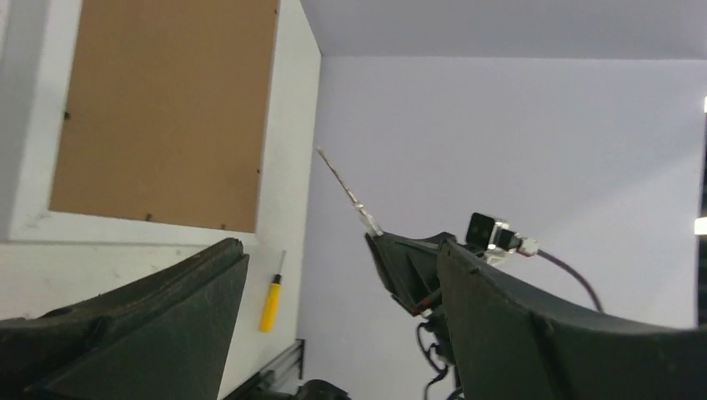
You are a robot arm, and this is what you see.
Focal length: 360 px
**Range to the point at (32, 122) in cm? Roughly is fine.**
Around 19 cm

**Between the point at (278, 122) and the point at (418, 46), which is at greater depth?**
The point at (418, 46)

**Report the depth value at the point at (391, 176). (Unit: cm) Roughly is fine.**
Around 89 cm

**Depth to the point at (388, 231), please. (Unit: cm) Roughly is fine.**
Around 87 cm

**Depth to the point at (335, 33), please. (Unit: cm) Roughly is fine.**
Around 87 cm

